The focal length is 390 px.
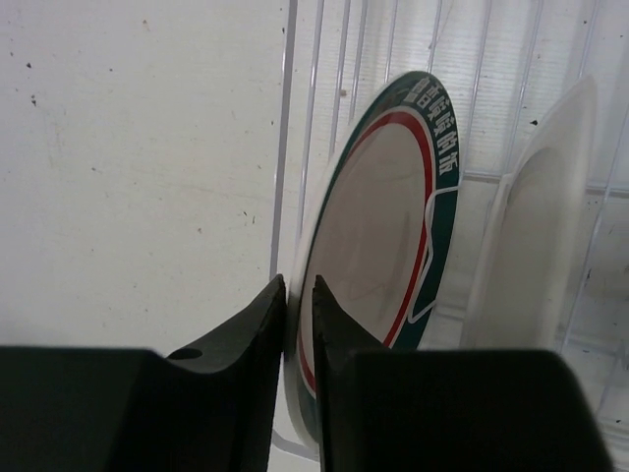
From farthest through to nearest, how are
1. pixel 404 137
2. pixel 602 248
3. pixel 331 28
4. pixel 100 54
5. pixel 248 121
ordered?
pixel 100 54, pixel 248 121, pixel 331 28, pixel 602 248, pixel 404 137

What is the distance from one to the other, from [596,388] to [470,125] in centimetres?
22.0

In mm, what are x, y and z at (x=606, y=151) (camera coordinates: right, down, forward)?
(198, -61, 258)

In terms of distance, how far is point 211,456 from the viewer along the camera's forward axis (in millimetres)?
58

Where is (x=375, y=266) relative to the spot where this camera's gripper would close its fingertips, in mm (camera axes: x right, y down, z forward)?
(42, -2, 78)

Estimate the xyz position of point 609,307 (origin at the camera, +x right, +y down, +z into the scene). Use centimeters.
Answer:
(21.3, 4.7, 27.4)

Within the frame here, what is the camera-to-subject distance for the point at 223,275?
38.2 cm

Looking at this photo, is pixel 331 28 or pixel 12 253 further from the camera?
pixel 12 253

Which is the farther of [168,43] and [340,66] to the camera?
[168,43]

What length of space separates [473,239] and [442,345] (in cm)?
9.3

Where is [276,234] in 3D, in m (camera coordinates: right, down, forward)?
(-0.035, -0.007, 0.354)

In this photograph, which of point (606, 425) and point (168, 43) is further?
point (168, 43)

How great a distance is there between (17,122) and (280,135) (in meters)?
0.336

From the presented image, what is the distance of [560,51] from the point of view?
0.841ft

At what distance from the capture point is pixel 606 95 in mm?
252

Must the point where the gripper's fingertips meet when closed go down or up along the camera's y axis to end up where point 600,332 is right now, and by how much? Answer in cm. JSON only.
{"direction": "down", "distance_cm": 5.0}

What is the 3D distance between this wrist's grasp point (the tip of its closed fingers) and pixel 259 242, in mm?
217

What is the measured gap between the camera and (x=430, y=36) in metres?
0.281

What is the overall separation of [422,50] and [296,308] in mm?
242

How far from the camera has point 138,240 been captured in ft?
1.349

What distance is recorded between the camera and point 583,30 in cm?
25.0

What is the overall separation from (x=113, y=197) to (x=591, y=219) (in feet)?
1.436

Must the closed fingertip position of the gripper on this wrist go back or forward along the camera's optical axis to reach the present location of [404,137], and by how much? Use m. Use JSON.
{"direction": "forward", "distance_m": 0.062}

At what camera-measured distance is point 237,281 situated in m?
0.378

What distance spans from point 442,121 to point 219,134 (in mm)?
210

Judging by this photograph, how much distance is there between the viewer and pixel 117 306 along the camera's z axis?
0.440 m

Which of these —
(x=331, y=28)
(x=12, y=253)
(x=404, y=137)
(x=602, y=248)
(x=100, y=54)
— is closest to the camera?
(x=404, y=137)
